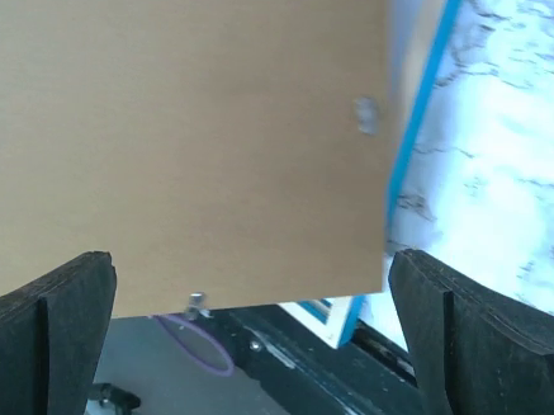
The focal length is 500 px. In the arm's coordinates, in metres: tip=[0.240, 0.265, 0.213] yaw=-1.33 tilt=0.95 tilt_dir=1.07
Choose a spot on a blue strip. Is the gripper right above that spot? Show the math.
Blue strip: at (438, 45)
Going straight down, the gripper lands at: (510, 161)
Gap right in the picture ≈ -0.047 m
Gap up in the picture ≈ 0.064 m
Picture right, in the arm's axes = (cos(yaw), sin(yaw)) = (cos(-1.33), sin(-1.33)) = (0.238, -0.971)
Picture up, in the arm's axes = (-sin(yaw), cos(yaw)) = (0.971, 0.238)
Move = gap right * picture right + gap up * picture up = -0.047 * (0.238, -0.971) + 0.064 * (0.971, 0.238) = (0.051, 0.061) m
New position = tip + move = (0.240, 0.265) + (0.051, 0.061) = (0.291, 0.326) m
Length of the move = sqrt(0.051^2 + 0.061^2) = 0.080 m
Lined up (within 0.02 m)? 0.080 >= 0.02, so no
